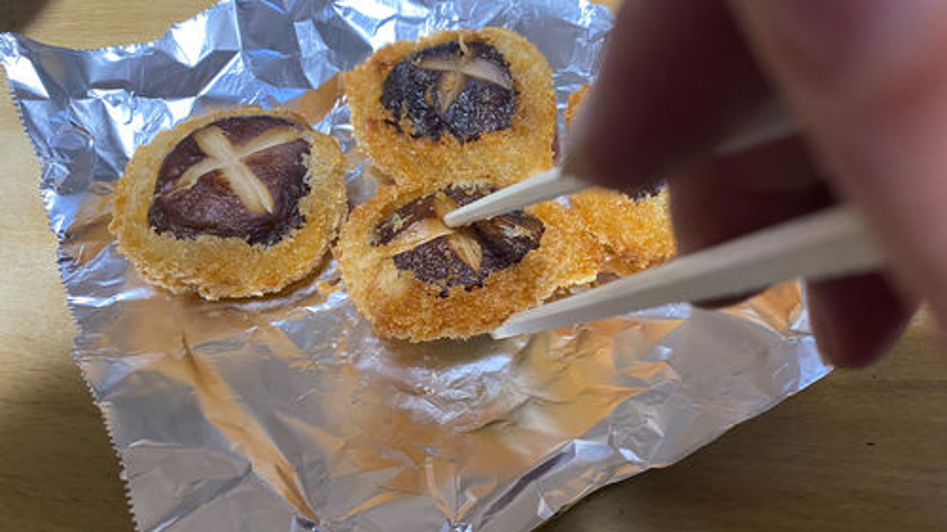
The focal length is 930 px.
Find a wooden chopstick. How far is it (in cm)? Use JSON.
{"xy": [720, 271], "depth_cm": 21.0}
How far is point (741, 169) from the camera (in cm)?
25.8
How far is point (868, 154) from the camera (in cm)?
17.8
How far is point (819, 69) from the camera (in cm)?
18.2
